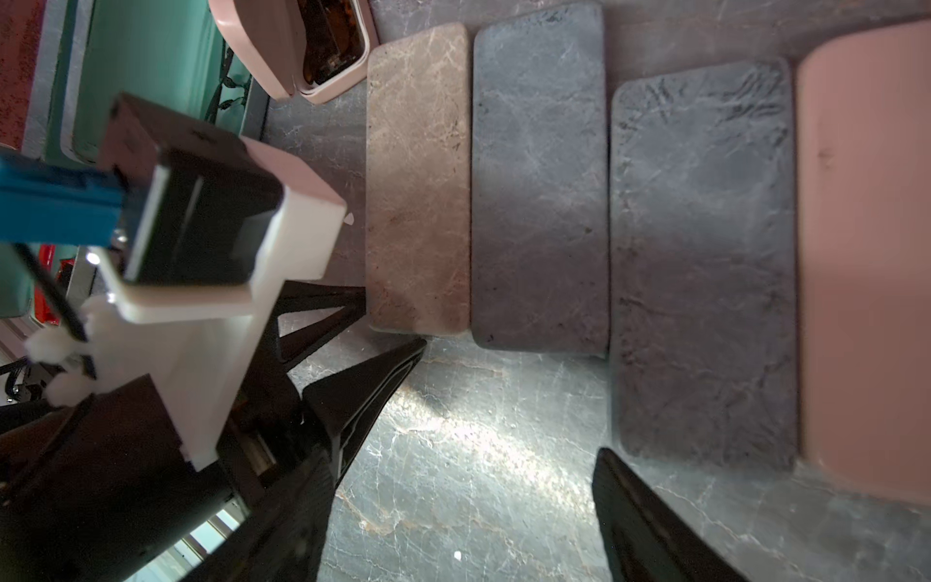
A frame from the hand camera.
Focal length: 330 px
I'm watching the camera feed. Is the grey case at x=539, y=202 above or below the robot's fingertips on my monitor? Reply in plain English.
The grey case at x=539, y=202 appears above the robot's fingertips in the 2D image.

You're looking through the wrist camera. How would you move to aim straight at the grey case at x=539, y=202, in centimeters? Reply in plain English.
You'd go 3.8 centimetres right and 5.1 centimetres up.

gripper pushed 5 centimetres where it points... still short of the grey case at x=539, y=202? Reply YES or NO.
YES

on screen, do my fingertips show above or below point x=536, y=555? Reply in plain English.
In the 2D image, the fingertips are above point x=536, y=555.

